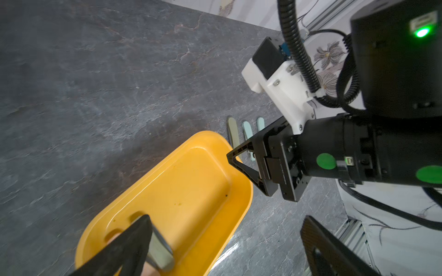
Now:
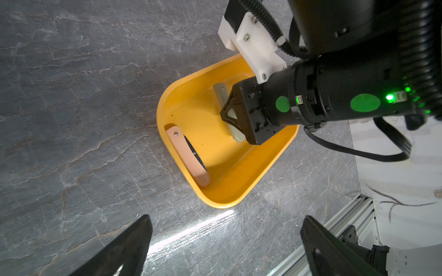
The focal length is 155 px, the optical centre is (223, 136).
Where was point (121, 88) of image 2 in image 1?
[56, 213]
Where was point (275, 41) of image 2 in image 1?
moved
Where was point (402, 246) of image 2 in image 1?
[396, 271]
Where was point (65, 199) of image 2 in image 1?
out of view
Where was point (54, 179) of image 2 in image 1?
out of view
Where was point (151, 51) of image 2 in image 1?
[89, 162]
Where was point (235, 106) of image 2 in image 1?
moved
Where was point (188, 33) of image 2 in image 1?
[129, 127]
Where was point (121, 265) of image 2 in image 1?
on the gripper
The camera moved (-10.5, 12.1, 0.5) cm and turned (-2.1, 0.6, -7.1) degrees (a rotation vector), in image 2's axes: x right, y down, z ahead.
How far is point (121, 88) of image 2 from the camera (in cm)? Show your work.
In image 1: (56, 213)
Lens distortion: small, but non-square pixels can throw off triangulation
Estimated depth ≈ 20.5 cm
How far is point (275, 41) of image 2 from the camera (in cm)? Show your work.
In image 1: it moved, so can't triangulate
Estimated depth ≈ 15.7 cm
